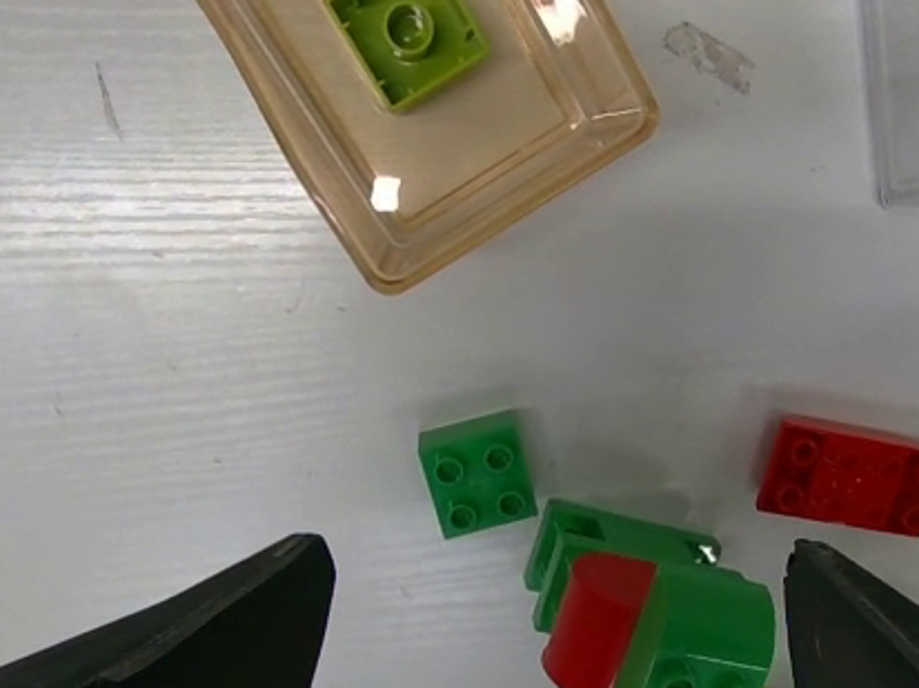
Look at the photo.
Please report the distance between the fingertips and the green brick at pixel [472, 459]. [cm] 12.8 centimetres.
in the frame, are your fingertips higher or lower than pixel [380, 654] Higher.
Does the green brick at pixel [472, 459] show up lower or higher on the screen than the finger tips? Higher.
